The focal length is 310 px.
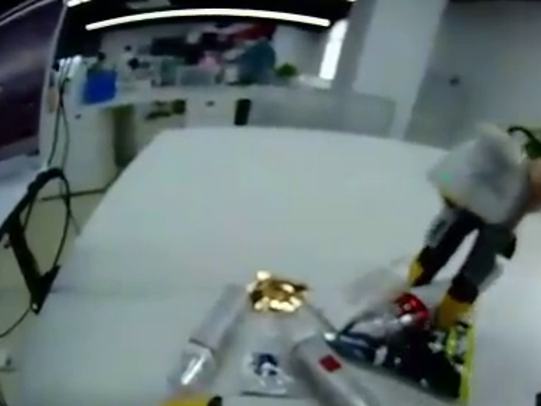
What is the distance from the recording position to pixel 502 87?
210.8cm

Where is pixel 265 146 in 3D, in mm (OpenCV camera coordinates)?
(-21, -168, 905)

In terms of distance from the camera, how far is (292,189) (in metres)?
0.61

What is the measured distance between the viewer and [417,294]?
0.27m

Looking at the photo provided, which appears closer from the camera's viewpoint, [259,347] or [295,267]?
[259,347]

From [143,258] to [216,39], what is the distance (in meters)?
4.70

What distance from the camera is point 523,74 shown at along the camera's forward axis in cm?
186.9

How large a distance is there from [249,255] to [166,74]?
4759mm

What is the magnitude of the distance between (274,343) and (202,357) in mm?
77

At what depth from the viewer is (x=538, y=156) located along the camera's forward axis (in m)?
0.76

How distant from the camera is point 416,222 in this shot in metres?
0.51

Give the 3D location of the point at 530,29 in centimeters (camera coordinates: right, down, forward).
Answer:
(207.3, -180.9, 171.6)

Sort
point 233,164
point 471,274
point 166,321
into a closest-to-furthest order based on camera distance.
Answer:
point 471,274
point 166,321
point 233,164

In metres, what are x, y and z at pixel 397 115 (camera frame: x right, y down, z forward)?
(1.193, -0.913, 2.785)

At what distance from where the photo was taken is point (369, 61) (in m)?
2.47

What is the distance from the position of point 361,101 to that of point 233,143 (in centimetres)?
132.4

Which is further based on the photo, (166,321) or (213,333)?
(166,321)

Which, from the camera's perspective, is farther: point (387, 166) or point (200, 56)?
point (200, 56)

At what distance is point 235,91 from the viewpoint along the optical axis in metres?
2.24

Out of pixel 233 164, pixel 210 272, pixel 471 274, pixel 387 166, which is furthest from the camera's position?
pixel 387 166

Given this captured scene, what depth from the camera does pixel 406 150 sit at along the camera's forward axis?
1.07 metres

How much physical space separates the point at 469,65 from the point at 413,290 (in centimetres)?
323.7

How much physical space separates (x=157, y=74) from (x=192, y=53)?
593mm
